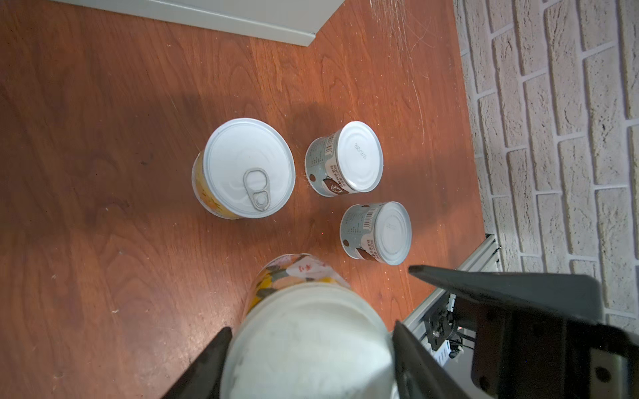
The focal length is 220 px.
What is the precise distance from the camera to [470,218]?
22.83 inches

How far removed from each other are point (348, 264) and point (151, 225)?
235 mm

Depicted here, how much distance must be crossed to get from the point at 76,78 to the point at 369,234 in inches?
11.46

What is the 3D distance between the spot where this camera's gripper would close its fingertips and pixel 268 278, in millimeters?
31

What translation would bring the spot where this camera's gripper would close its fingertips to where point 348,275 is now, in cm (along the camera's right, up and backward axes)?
(5.0, -3.9, -22.7)

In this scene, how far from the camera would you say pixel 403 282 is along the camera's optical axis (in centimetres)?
39.7

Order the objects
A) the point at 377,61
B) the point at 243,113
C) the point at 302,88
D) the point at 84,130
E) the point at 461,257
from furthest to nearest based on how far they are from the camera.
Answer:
the point at 461,257 → the point at 377,61 → the point at 302,88 → the point at 243,113 → the point at 84,130

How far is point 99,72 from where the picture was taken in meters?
0.176

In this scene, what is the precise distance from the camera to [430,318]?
43.1 cm

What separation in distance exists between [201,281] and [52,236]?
10.6 cm

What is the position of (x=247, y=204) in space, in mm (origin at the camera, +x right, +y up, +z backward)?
(-53, 2, -179)

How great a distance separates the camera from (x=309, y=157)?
10.88 inches

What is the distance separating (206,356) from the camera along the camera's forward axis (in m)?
0.076

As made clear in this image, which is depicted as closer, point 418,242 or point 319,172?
point 319,172

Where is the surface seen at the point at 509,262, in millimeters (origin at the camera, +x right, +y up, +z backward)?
(568, -147, -651)

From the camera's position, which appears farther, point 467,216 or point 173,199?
point 467,216

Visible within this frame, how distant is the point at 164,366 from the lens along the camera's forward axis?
19.3cm

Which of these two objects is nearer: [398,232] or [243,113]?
[243,113]

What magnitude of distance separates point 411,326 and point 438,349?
0.362 feet

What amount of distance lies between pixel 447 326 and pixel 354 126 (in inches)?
17.04

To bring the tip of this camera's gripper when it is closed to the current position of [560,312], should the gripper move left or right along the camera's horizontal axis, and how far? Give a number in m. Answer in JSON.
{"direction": "right", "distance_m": 0.115}

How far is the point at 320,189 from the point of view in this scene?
0.939 ft

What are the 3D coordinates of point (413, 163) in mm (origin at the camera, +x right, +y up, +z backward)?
(191, 80, -431)

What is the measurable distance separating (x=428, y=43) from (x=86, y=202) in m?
0.615

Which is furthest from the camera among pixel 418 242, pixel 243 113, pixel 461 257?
pixel 461 257

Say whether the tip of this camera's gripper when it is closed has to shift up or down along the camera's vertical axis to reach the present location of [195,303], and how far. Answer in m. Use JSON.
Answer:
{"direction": "down", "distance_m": 0.032}

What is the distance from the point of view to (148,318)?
18.8 cm
